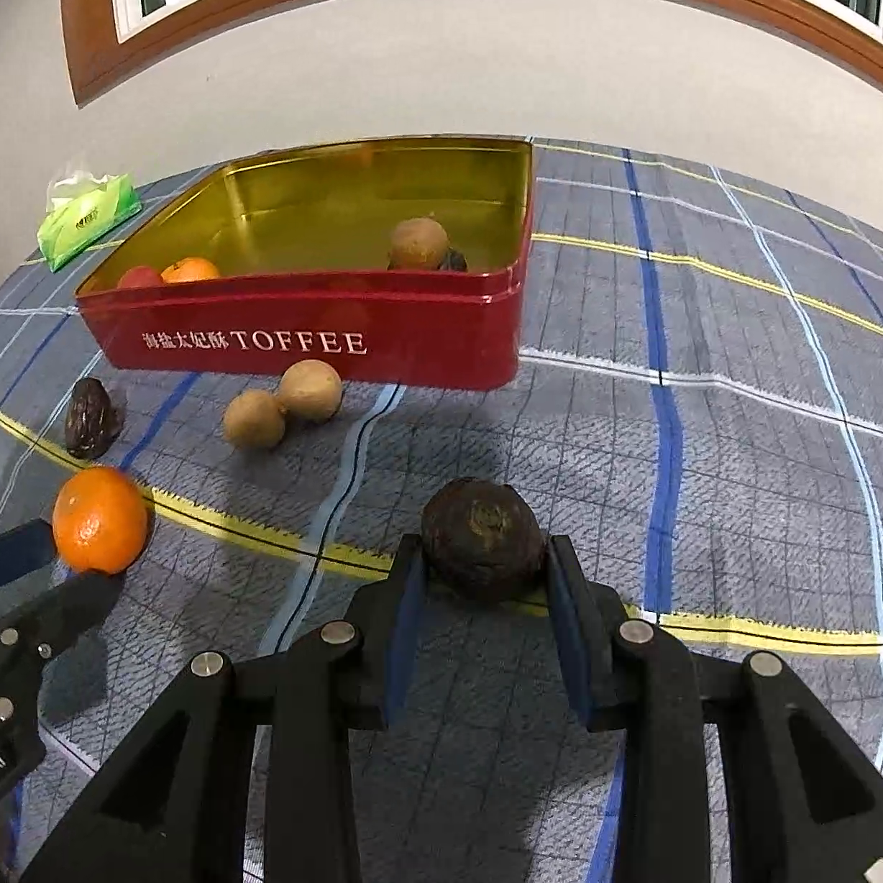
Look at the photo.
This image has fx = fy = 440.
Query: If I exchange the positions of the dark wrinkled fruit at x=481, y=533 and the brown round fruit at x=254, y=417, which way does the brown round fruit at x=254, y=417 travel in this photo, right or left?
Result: right
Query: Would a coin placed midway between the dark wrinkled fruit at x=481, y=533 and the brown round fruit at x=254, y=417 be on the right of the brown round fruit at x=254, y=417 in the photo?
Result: yes
